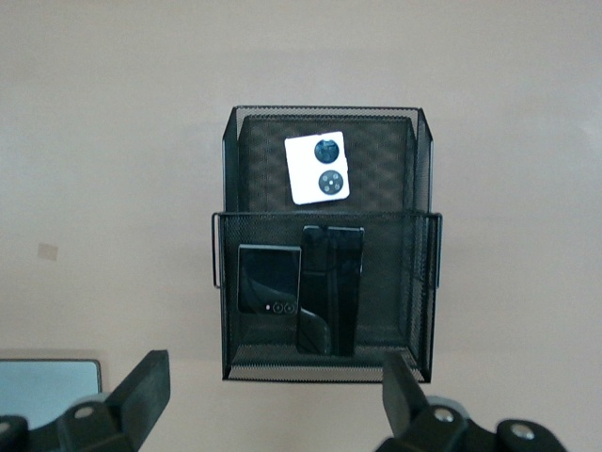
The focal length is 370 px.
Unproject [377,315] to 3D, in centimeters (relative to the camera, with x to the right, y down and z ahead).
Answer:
(11.5, 13.6, 56.2)

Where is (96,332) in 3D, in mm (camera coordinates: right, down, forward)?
(-334, 170, 582)

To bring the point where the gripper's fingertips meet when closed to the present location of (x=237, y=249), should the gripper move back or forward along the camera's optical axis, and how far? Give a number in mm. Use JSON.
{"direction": "forward", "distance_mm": 279}

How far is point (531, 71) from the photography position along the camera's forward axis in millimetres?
527

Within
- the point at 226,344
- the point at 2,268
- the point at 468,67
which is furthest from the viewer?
the point at 2,268

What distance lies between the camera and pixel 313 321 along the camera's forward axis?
43.1 centimetres

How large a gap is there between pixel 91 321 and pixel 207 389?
21.6 centimetres

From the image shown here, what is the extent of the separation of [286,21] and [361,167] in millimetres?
238

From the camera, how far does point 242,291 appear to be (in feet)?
1.41

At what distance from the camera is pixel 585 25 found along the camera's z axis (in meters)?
0.52

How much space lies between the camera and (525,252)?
1.826ft

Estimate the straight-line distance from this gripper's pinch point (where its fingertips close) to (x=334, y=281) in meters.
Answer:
0.27

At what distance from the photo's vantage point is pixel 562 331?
569 millimetres

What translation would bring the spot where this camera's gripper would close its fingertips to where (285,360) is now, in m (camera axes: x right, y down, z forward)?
(-0.012, 0.107, 0.294)

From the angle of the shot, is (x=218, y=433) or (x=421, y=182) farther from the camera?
(x=218, y=433)

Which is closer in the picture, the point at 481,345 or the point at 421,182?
the point at 421,182

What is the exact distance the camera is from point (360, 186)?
546mm

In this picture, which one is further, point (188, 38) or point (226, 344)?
point (188, 38)

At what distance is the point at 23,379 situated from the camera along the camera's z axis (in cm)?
58.9

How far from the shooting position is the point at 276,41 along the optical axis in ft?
1.74

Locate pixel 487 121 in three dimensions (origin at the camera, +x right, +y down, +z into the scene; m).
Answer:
(0.273, -0.158, 0.536)

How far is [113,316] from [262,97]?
41.7 cm

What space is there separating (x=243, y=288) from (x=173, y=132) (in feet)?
0.90

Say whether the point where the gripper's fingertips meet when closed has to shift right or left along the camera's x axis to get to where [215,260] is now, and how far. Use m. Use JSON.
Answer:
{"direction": "left", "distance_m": 0.094}

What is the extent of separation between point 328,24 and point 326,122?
0.14 metres

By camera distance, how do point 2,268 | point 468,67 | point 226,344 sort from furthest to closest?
point 2,268 → point 468,67 → point 226,344

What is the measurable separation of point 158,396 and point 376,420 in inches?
21.37
